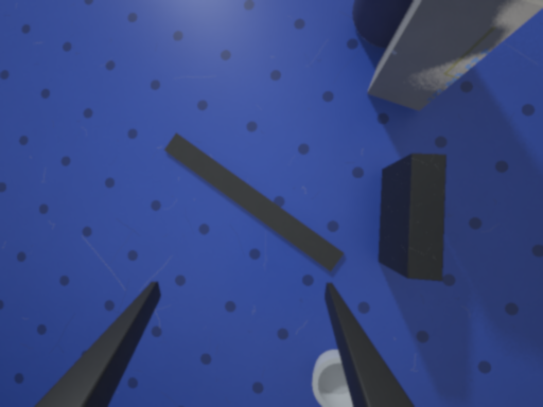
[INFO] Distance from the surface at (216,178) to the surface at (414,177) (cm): 15.1
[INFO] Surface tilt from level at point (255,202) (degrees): 0
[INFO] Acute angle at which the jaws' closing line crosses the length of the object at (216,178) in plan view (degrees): 35
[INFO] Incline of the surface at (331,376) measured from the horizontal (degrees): 0
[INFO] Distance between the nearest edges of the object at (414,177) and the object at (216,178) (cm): 2.8
